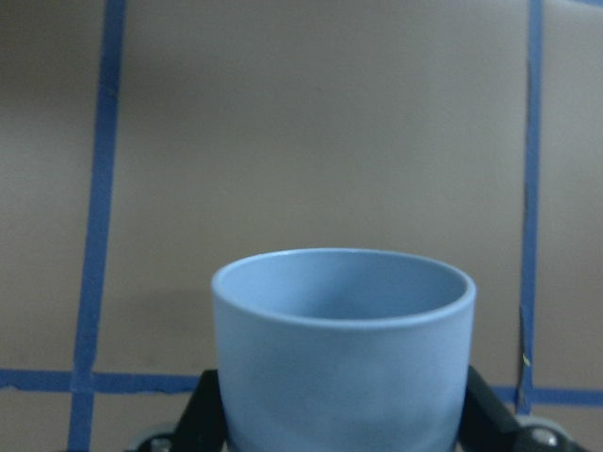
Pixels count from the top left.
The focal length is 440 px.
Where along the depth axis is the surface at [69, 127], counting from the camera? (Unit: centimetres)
The camera is 20.1 centimetres from the surface at [69, 127].
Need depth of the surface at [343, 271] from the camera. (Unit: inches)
Close to 7.3 inches.
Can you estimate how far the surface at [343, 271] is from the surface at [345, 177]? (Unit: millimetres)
About 60 millimetres apart.
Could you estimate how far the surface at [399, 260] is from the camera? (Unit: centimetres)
Around 19.2 centimetres.
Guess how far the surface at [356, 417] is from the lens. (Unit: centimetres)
I'd estimate 11.0 centimetres.
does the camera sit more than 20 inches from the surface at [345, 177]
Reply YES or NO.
NO
